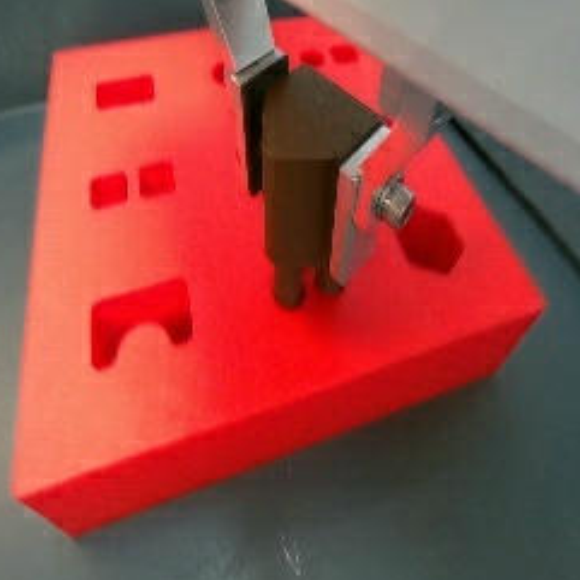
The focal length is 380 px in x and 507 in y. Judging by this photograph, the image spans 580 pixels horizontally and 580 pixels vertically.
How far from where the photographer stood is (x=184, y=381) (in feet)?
0.491

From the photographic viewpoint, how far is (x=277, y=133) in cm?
12.5

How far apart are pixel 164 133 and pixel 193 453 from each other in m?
0.143

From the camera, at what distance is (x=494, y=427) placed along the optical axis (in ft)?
0.662

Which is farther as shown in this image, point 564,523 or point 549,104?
point 564,523

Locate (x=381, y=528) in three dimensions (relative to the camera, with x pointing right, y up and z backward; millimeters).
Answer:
(43, -84, -176)

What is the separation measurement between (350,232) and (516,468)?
141 mm

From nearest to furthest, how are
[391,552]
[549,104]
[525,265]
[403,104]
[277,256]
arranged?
1. [549,104]
2. [403,104]
3. [277,256]
4. [391,552]
5. [525,265]

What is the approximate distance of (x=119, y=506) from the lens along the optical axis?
0.525 feet

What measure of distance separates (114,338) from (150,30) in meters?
0.234

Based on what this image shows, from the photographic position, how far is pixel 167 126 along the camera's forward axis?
8.84 inches

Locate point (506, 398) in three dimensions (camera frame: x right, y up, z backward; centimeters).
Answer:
(12.1, -4.6, -21.0)

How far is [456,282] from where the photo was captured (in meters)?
0.181

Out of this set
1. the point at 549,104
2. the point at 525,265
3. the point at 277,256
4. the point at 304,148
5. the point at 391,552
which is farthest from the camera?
the point at 525,265

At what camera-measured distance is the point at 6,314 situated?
0.216 metres

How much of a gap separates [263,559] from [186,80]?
21.9 cm

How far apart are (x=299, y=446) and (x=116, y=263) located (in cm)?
11.0

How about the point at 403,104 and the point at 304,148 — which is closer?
the point at 403,104

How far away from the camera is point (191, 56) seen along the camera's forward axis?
0.263 m

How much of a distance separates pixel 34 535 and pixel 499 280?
23.3 cm

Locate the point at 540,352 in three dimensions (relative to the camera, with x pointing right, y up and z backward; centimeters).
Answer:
(15.0, -2.8, -22.5)

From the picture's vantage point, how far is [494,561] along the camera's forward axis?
0.564ft

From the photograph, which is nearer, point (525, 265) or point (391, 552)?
point (391, 552)
